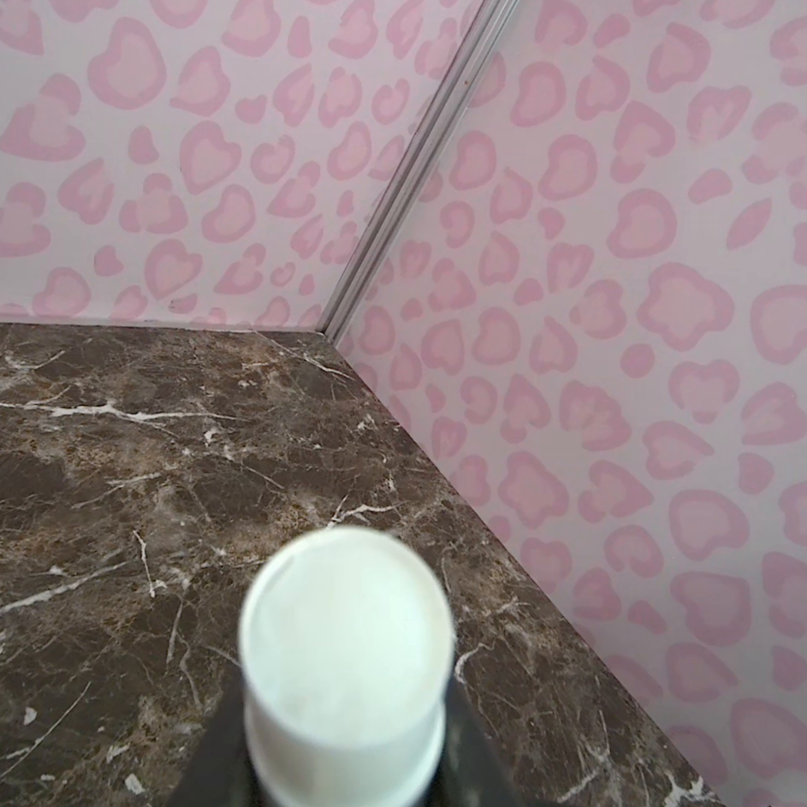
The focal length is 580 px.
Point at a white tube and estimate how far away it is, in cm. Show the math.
Pixel: (347, 619)
Edges: (246, 703), (443, 703)
Size in the image = 443 - 246 = 197 px
True size ~ 2.1 cm
Distance from the camera = focal length * true size / size in the image = 580 * 2.1 / 197 = 6.2 cm
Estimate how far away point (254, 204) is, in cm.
69.8
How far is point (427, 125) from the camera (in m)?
0.777
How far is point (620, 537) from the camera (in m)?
0.651
